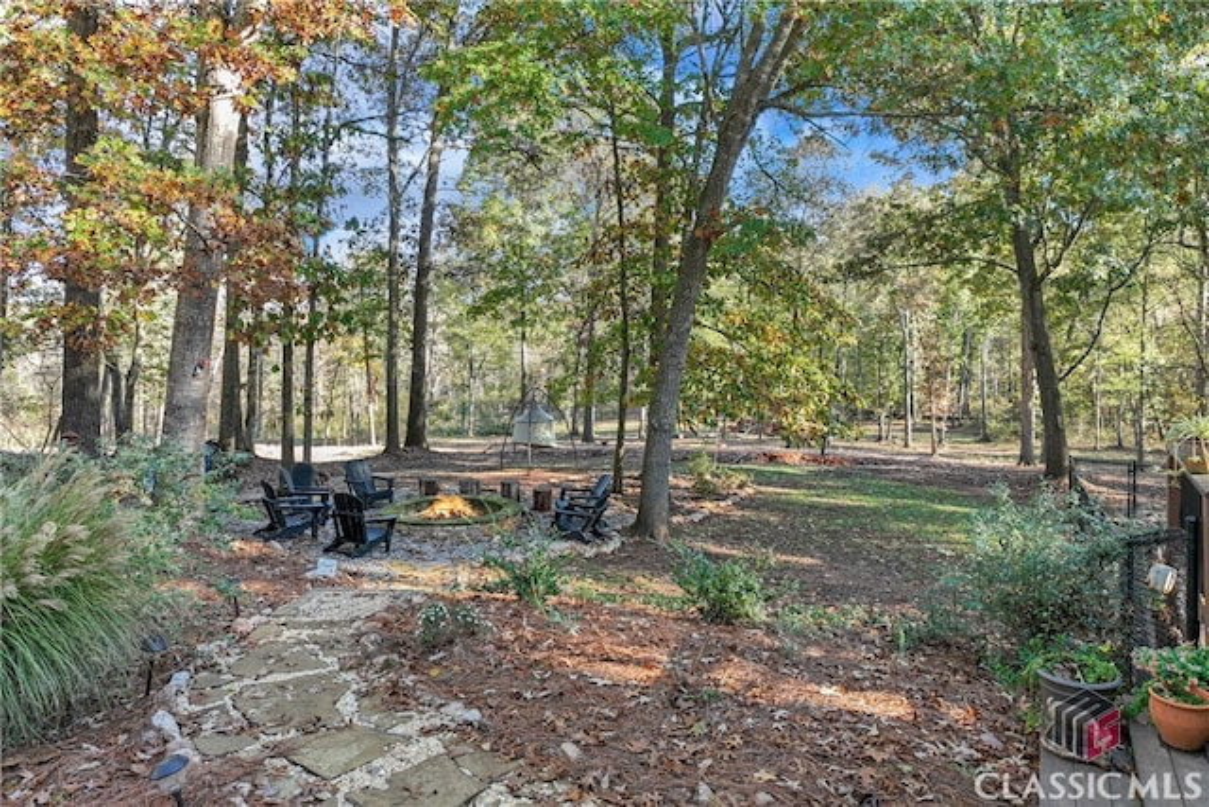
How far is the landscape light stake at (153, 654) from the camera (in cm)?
336.1
